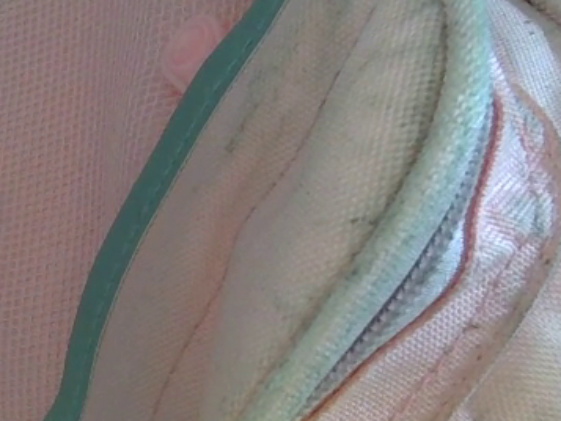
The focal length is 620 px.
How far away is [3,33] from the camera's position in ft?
0.458

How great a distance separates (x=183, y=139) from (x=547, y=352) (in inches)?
2.90

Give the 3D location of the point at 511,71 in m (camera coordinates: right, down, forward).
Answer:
(0.039, -0.023, 0.113)

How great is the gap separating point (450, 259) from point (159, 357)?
5.4 centimetres

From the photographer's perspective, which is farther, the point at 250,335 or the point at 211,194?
the point at 211,194

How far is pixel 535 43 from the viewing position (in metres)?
0.118

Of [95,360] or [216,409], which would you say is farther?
[95,360]

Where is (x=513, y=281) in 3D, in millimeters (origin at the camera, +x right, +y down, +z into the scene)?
(36, 11, 101)

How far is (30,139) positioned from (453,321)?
98mm

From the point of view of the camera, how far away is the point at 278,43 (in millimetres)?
112

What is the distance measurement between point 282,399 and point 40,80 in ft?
0.323

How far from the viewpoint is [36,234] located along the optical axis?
0.134 meters

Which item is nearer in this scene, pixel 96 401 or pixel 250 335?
pixel 250 335

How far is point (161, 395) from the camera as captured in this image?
0.356 feet

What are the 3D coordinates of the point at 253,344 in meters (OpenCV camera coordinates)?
(-0.004, 0.018, 0.081)

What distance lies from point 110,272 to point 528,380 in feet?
0.258

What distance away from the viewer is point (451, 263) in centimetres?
9.4

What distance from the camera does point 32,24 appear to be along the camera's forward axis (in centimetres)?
13.9

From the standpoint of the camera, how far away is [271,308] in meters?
0.083

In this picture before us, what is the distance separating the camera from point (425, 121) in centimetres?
8.7

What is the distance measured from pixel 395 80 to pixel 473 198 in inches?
0.87
